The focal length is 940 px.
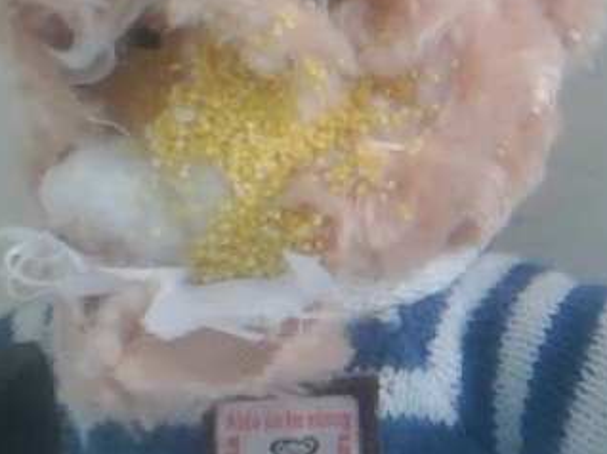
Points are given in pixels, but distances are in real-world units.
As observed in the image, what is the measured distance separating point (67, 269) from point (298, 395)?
0.05m

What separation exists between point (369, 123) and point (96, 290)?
5.6cm

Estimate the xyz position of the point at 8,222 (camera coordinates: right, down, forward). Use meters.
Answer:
(-0.080, -0.002, 0.263)

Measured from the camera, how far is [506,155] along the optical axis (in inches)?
7.09

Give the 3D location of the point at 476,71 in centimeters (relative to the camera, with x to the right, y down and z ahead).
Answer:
(3.2, -2.8, 16.9)

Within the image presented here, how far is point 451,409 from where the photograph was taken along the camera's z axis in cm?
17.4

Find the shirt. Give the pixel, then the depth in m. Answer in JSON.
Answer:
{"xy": [361, 361], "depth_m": 0.168}

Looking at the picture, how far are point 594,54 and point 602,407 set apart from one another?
11.2 centimetres

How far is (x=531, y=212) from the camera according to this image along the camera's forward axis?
0.835 feet

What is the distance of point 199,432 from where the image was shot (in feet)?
0.57

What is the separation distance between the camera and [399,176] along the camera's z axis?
0.16 meters

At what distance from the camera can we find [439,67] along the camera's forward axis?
0.543 feet

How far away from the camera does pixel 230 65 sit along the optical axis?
162 millimetres

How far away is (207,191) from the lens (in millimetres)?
163

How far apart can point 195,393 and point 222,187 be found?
0.113ft
